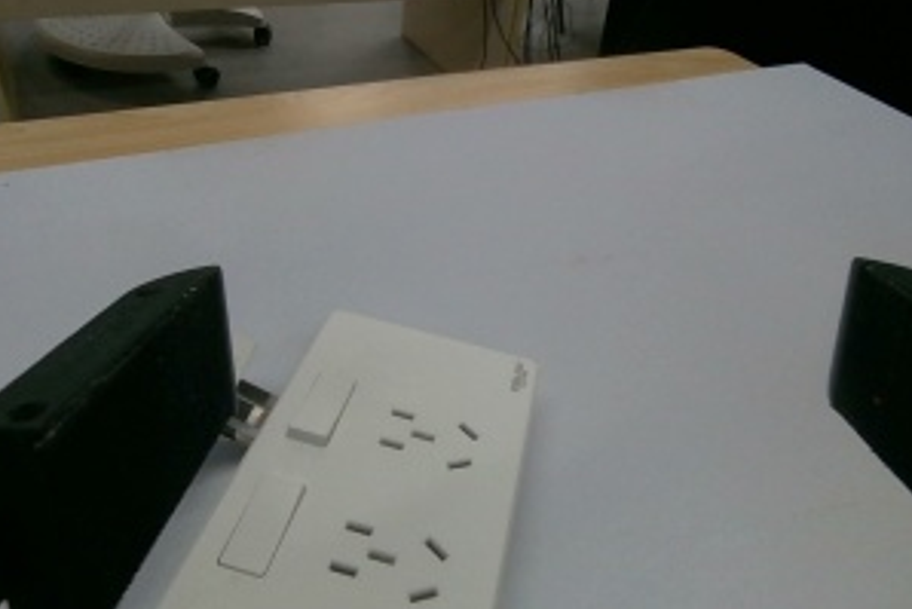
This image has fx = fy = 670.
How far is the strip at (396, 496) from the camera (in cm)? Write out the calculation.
Physical span ≈ 8.5 cm
Opposite edges: (242, 462), (510, 522)
Apparent span = sqrt((510 - 242)^2 + (522 - 462)^2) = 275 px
Distance = focal length * physical span / apparent span = 670 * 8.5 / 275 = 20.7 cm
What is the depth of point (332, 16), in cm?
232.4
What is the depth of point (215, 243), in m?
0.32
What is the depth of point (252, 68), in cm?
189.9
